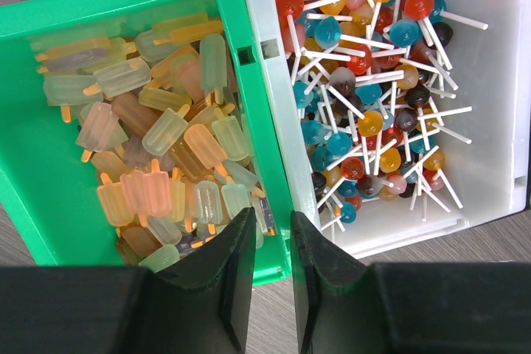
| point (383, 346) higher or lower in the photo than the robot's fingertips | Lower |
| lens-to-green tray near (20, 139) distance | 138 mm |
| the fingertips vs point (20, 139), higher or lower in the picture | Lower |
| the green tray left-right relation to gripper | Left |
